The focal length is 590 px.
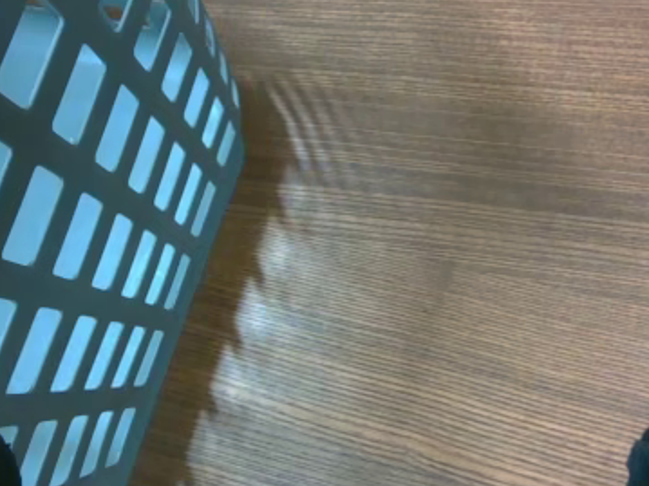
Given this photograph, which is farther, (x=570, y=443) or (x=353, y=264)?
(x=353, y=264)

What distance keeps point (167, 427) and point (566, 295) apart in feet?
0.706

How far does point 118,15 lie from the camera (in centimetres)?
18.8

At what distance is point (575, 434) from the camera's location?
0.875 ft

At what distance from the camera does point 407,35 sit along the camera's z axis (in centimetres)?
33.9

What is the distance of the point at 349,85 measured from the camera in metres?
0.339

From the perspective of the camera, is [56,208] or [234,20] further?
[234,20]

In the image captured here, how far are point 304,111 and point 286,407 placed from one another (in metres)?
0.166

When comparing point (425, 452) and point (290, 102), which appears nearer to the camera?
point (425, 452)

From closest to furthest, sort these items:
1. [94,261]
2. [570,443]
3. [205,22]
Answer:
[94,261] < [205,22] < [570,443]

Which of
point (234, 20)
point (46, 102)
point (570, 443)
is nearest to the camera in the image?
point (46, 102)

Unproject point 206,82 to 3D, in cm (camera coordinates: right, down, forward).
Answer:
(-5.0, -6.8, 25.2)

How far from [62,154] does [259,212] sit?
166 mm

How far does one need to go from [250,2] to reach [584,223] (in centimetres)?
23.8

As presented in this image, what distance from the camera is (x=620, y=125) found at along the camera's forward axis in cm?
30.0

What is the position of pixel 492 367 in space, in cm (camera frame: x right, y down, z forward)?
(8.1, 6.0, 28.2)

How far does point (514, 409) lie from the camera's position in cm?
27.5

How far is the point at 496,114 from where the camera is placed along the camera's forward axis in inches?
12.42

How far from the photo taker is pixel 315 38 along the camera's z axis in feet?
1.154

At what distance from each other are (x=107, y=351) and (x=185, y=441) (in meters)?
0.104

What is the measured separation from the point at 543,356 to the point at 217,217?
0.178m

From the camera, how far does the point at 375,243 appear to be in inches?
12.25

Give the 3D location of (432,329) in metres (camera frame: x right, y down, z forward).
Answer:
(0.054, 0.044, 0.293)
